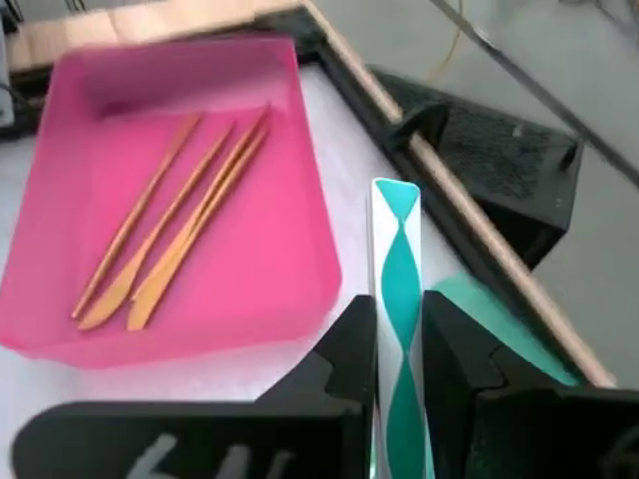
**Question:** Need to know if the point at (40, 442) is further from the camera than the point at (261, 221).
**Answer:** no

**Question:** Need to know if the point at (155, 159) is further from the camera than the point at (474, 160).
**Answer:** no

**Question:** Need to know if the point at (72, 387) is further from the camera than the point at (389, 268).
**Answer:** yes

**Question:** Tell me the distance from the viewpoint to the point at (233, 201).
**Answer:** 358 mm

